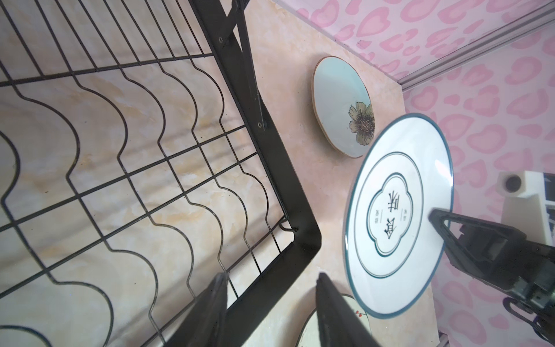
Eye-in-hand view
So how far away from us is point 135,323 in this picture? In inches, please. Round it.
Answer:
7 in
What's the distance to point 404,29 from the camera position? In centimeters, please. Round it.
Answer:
47 cm
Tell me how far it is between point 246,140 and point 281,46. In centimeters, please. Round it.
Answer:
19 cm
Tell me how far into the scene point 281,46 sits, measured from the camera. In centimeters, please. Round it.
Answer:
34 cm
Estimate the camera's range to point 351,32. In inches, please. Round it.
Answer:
19 in
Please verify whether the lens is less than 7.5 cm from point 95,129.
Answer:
no
